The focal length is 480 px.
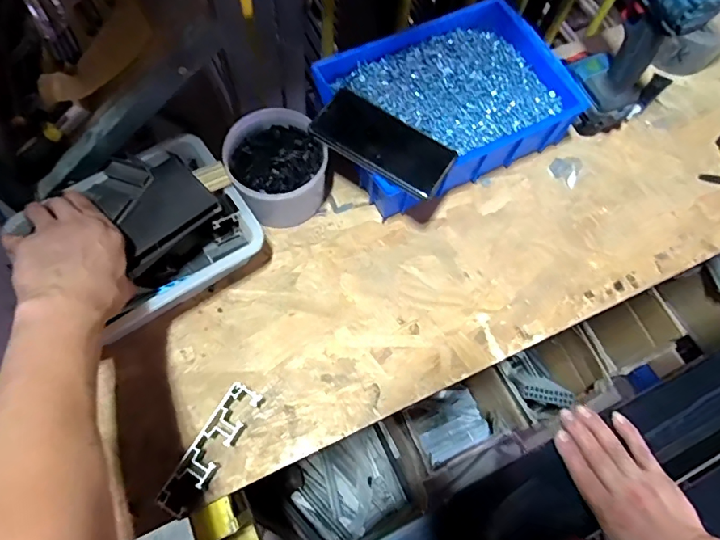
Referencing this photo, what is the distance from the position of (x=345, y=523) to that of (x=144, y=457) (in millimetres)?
639

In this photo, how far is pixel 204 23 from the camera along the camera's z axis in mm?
446

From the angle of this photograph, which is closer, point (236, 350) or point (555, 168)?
point (236, 350)

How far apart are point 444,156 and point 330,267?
0.188 metres

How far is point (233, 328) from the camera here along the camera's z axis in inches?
22.10

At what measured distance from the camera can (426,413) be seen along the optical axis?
110.7 cm

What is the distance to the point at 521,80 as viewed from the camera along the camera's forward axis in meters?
0.648

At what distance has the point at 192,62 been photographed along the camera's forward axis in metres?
0.466

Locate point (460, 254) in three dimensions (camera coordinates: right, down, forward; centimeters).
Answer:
(12.7, -2.0, 61.5)

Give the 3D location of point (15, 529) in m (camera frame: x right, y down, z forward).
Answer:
(-0.162, 0.122, 0.226)

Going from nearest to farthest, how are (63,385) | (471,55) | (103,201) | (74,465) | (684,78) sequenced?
(74,465) < (63,385) < (103,201) < (471,55) < (684,78)

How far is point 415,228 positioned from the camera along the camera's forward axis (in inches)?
24.52

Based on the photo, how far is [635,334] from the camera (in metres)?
1.121

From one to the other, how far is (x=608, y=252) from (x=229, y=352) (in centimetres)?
48.9

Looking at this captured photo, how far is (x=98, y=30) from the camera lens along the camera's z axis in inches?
20.65

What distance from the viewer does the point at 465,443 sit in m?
1.033

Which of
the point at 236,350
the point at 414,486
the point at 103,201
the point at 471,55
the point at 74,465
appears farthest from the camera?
the point at 414,486

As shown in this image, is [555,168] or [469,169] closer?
[469,169]

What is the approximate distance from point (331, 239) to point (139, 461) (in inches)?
12.80

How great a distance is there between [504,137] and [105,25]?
0.468 metres

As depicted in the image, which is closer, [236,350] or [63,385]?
[63,385]

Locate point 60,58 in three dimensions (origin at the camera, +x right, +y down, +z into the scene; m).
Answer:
(-0.326, -0.230, 0.523)

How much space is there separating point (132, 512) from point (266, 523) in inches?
19.19
